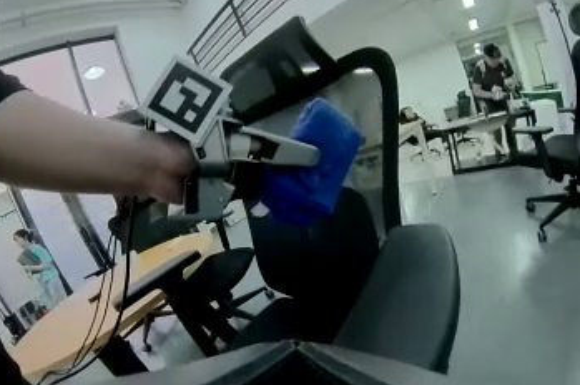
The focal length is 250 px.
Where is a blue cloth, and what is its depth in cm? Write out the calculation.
Location: (306, 175)
Endpoints: (280, 219), (345, 117)
Span in the image = sqrt((345 - 280)**2 + (219 - 117)**2) = 121 px
Real span ~ 14.9 cm
Distance = focal length * real span / span in the image = 250 * 14.9 / 121 = 30.8 cm
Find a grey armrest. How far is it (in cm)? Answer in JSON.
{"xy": [407, 284], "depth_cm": 19.3}
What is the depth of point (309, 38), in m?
0.415
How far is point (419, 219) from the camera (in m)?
2.003
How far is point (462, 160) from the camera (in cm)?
282.6
